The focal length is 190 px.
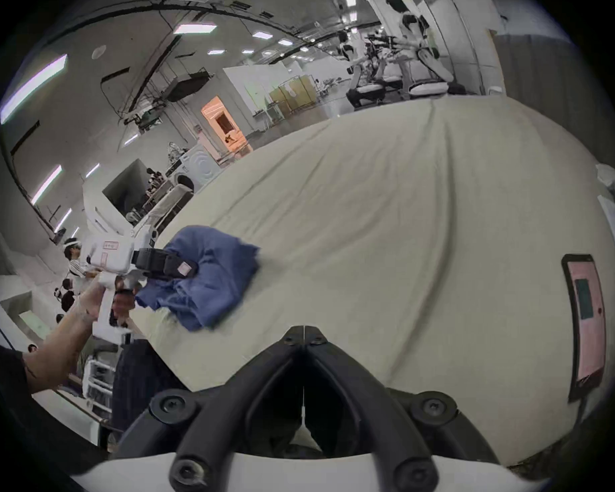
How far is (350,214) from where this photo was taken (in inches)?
11.18

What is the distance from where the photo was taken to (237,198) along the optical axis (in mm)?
574

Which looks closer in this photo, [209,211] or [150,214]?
[209,211]

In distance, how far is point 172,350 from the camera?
25.8cm

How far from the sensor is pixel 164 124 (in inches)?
200.08

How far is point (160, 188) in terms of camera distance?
8.206 ft

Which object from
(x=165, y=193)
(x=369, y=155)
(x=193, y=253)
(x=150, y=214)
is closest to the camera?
(x=193, y=253)

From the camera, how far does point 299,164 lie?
20.79 inches

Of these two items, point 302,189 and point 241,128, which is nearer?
point 302,189

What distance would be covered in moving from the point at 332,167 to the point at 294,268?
0.900 ft

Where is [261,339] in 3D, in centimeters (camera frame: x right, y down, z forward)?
(-5.7, 11.5, 20.9)

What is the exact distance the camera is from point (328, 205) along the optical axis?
0.323m

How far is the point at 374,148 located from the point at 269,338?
0.450m

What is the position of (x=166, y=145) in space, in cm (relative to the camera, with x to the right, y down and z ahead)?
(-545.1, -394.0, 535.7)

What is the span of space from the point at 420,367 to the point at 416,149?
0.396 m

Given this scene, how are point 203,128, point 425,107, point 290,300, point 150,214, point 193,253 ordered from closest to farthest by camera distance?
point 290,300
point 193,253
point 425,107
point 150,214
point 203,128

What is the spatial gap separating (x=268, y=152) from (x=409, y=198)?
32.13 inches

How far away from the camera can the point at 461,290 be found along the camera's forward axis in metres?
0.145

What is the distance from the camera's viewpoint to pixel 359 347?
0.531ft

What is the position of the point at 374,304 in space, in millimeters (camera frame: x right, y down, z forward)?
(69, 60, 181)

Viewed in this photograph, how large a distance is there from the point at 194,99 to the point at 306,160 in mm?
8477

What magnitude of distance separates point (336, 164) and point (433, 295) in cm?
36.4
